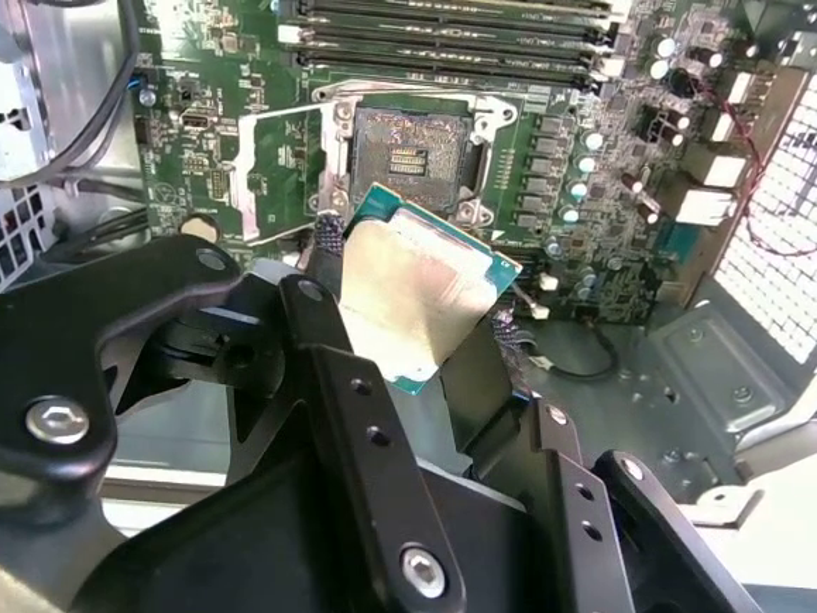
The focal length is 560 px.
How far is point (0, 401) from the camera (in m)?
0.061
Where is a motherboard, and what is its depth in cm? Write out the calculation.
Pixel: (555, 127)
Endpoints: (141, 161), (747, 161)
Size in pixels = 747 − 141 = 606 px
Real size ≈ 30.4 cm
Depth = focal length × real size ÷ size in pixels = 560 × 30.4 ÷ 606 = 28.1 cm
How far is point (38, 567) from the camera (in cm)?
5.8
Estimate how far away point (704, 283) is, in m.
0.295
